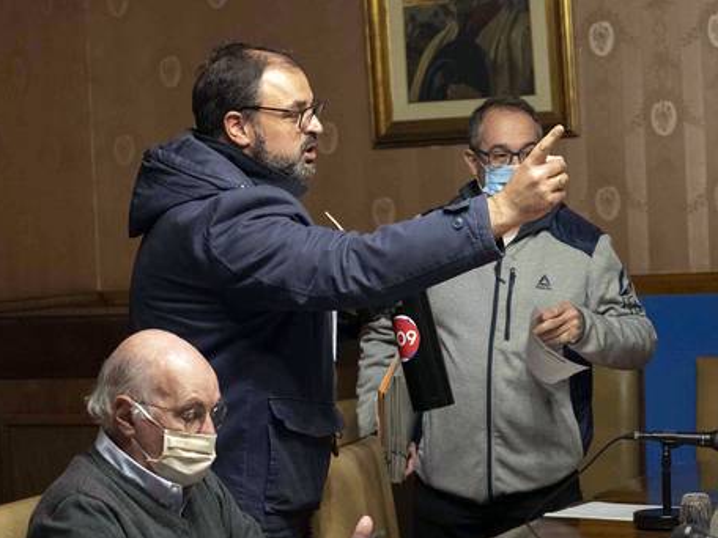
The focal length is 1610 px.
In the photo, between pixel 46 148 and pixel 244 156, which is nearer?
pixel 244 156

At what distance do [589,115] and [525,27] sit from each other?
372mm

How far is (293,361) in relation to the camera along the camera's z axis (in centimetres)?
285

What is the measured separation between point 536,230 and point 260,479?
1251 millimetres

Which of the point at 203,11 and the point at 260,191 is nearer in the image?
the point at 260,191

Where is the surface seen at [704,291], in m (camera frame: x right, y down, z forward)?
(1.12, 0.07, 5.22)

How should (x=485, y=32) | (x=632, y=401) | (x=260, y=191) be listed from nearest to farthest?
(x=260, y=191)
(x=632, y=401)
(x=485, y=32)

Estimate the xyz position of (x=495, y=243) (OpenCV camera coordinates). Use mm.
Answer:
(221, -42, 2609)

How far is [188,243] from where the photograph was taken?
9.17 ft

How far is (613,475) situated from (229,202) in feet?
6.93

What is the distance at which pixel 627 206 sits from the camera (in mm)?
5354

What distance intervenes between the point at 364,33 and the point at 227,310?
301 centimetres

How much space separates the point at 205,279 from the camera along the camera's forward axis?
2.79 m

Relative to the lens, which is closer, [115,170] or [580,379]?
[580,379]

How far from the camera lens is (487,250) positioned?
260 cm

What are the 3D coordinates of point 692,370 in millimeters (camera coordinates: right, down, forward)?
(1069, 326, 5165)

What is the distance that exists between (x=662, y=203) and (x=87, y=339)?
76.3 inches

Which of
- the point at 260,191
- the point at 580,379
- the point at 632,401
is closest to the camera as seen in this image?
the point at 260,191

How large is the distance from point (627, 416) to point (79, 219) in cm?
251

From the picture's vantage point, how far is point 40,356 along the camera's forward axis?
17.4 ft

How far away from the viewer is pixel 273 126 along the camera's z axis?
2916 mm

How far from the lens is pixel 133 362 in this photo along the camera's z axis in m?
2.55

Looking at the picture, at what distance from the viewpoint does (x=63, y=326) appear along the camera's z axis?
5.24 m
